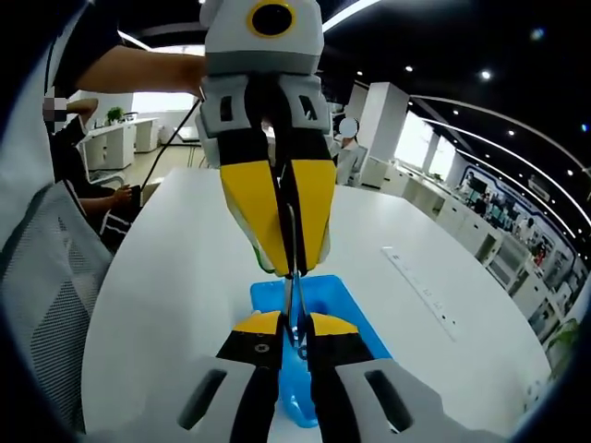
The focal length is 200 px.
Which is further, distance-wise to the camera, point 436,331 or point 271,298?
point 436,331

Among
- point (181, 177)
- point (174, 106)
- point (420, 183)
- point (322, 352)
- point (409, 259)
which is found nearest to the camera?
point (322, 352)

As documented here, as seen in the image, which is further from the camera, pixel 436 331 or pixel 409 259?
pixel 409 259

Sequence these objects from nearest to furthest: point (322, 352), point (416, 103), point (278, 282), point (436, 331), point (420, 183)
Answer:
1. point (322, 352)
2. point (278, 282)
3. point (436, 331)
4. point (420, 183)
5. point (416, 103)

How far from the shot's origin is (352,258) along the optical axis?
0.40 meters

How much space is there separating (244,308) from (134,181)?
2.73 metres

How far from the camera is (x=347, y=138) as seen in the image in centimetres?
200.5

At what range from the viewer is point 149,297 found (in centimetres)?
19.3

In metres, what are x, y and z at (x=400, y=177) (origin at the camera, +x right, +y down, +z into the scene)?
(1.755, -0.814, 2.921)

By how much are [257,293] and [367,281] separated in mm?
223

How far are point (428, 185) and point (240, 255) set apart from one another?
334.9cm

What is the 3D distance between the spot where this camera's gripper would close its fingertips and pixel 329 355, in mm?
62

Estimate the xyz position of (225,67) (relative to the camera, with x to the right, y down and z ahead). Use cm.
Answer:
(-4.6, -10.2, 8.9)

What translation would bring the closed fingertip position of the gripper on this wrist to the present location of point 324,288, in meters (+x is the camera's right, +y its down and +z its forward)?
(0.034, 0.026, 0.133)

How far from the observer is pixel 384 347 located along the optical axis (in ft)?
0.56

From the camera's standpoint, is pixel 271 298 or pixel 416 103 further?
pixel 416 103

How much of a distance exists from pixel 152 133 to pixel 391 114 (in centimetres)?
508.7

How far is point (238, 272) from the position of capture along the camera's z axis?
0.29m

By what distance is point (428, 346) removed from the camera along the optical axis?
0.22 m

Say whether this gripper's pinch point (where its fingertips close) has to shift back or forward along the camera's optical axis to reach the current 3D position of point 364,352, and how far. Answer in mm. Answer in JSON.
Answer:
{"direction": "back", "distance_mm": 62}

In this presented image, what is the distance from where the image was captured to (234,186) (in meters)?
0.08

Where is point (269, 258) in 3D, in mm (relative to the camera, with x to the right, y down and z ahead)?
(-12, 14, 80)

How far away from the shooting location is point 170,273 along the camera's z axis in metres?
0.24

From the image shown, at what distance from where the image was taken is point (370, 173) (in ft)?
11.94

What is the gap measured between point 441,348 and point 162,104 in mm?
5179

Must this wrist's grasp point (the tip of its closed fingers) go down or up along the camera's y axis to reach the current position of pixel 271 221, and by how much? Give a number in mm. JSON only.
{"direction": "up", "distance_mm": 63}

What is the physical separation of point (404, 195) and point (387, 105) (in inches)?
84.57
